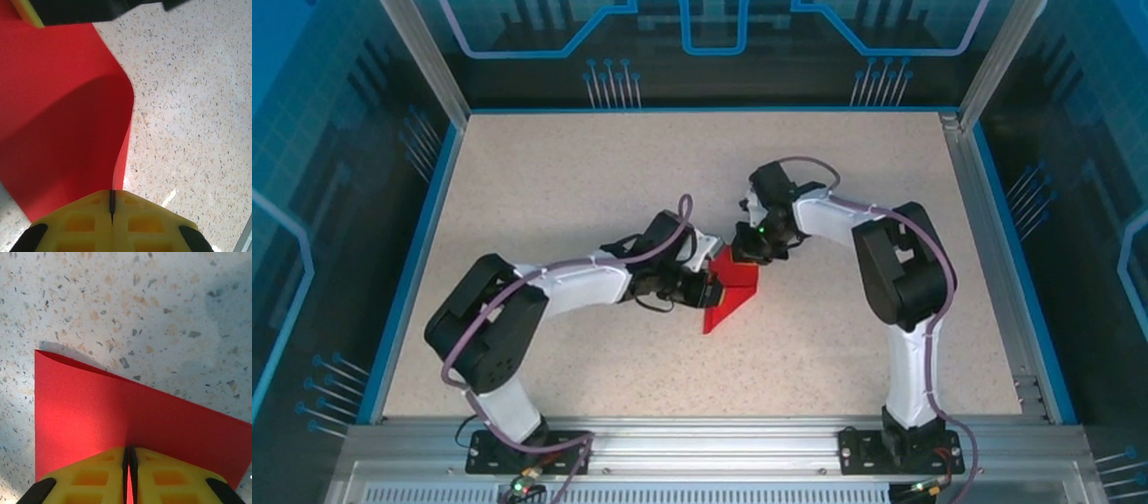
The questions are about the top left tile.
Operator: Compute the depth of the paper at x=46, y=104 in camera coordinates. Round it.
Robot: 12 cm
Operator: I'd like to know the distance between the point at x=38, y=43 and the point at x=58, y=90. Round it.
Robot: 3 cm
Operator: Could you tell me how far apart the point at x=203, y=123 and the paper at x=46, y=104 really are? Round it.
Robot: 16 cm
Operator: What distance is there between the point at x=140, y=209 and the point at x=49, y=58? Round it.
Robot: 10 cm
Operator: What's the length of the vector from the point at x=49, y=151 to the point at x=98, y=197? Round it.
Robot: 5 cm
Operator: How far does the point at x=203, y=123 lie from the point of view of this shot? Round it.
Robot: 22 cm
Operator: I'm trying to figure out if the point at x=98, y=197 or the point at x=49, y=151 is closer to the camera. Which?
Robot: The point at x=98, y=197
